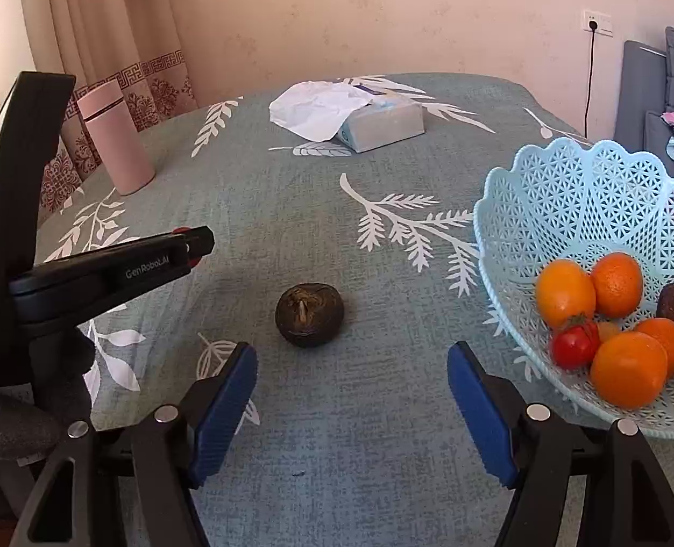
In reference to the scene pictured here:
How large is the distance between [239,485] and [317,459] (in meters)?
0.042

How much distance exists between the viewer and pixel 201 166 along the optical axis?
1.254 feet

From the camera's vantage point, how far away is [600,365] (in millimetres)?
110

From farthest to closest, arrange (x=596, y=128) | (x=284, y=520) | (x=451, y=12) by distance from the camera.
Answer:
(x=596, y=128)
(x=451, y=12)
(x=284, y=520)

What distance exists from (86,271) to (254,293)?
0.454 ft

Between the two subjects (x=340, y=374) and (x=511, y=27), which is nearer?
(x=340, y=374)

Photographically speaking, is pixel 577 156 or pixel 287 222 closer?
pixel 577 156

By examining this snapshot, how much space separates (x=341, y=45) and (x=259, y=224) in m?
0.912

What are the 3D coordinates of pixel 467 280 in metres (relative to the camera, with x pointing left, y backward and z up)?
(-0.083, -0.200, -0.005)

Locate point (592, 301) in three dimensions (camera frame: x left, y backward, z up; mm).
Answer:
(-133, -135, -16)

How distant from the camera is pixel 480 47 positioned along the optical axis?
0.844 meters

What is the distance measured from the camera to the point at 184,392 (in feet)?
0.573

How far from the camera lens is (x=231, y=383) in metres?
0.091

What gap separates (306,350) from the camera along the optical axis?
7.32 inches

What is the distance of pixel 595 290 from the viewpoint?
0.140m

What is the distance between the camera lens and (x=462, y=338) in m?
0.172

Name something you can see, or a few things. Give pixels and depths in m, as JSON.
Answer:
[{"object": "dark brown wrinkled fruit", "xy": [310, 315], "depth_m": 0.177}, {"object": "pale-blue lattice plastic basket", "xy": [601, 191], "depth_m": 0.188}]

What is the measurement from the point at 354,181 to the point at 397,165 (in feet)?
0.155
